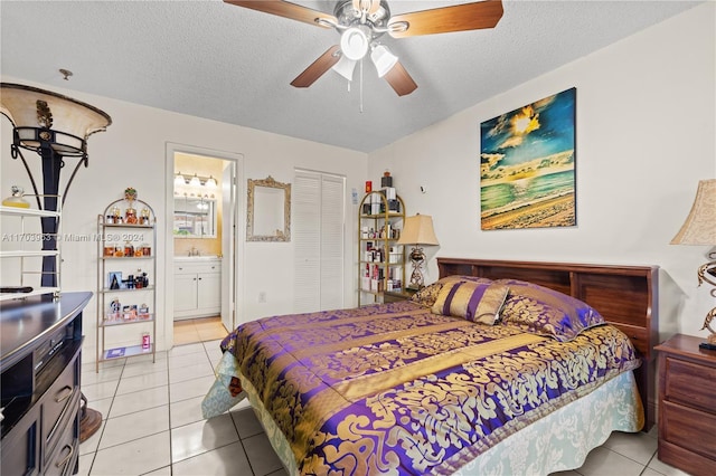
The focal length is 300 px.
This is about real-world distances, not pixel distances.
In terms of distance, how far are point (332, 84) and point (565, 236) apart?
2.35 metres

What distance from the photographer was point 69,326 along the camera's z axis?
149cm

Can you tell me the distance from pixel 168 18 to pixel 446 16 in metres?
1.74

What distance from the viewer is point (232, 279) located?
3771mm

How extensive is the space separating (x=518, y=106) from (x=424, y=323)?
7.03ft

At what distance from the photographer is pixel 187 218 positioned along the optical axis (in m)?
5.15

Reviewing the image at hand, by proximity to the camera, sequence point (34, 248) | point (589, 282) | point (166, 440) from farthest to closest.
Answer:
point (34, 248) > point (589, 282) > point (166, 440)

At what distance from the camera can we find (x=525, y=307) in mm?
2047

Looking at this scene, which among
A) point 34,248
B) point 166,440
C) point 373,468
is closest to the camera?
point 373,468

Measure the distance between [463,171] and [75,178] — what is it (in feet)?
12.7

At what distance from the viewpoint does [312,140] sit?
4188mm

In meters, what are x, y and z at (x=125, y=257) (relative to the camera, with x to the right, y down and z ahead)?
(-2.33, 0.20, 3.02)

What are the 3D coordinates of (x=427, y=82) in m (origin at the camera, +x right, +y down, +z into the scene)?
(0.61, -1.37, 2.65)

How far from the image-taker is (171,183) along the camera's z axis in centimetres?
334

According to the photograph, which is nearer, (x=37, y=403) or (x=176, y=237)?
(x=37, y=403)

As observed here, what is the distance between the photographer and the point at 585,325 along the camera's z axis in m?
1.94

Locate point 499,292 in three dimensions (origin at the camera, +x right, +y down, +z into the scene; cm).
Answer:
(104, 40, 221)

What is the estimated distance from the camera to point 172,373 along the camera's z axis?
9.22ft

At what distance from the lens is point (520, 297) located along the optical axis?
7.06ft

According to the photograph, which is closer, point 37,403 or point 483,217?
point 37,403

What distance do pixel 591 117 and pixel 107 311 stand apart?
15.4ft

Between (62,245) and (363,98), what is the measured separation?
319 cm

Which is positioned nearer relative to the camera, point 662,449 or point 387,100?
point 662,449
